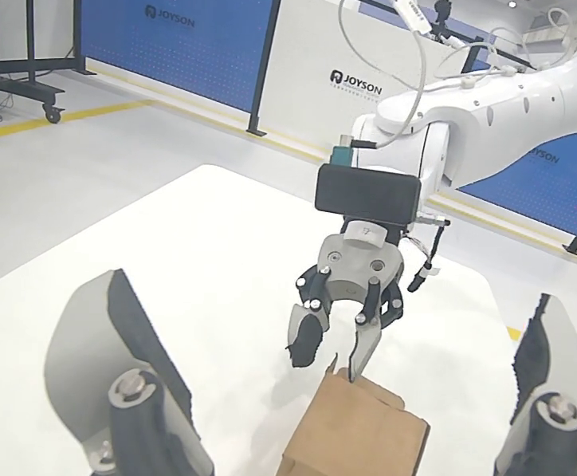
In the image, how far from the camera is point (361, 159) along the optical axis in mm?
373

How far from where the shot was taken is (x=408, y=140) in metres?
0.361

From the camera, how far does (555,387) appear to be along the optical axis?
77 mm

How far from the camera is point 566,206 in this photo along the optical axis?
2.879 metres

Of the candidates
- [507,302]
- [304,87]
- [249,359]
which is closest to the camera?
[249,359]

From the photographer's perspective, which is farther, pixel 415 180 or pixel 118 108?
pixel 118 108

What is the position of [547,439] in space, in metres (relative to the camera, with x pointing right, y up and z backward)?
(0.051, -0.040, -0.065)

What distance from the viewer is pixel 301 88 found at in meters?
3.060

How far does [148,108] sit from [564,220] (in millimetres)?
3453

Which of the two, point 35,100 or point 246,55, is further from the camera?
point 246,55

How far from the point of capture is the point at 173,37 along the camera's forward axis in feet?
10.473

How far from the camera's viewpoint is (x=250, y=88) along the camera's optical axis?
3.185 m

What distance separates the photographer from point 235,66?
3.141 m

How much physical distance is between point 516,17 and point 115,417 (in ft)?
23.376

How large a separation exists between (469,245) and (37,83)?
3027mm

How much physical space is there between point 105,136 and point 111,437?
2.639m

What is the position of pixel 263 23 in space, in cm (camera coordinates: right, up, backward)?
(-17.3, 154.3, -295.2)

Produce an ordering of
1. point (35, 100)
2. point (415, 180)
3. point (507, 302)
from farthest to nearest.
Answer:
point (35, 100) → point (507, 302) → point (415, 180)

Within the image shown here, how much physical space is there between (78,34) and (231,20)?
4.348ft

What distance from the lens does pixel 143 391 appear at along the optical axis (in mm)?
78

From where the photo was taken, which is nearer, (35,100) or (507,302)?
(507,302)

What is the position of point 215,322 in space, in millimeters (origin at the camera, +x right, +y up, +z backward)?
(-77, -90, -413)

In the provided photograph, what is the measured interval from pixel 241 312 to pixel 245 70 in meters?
3.031
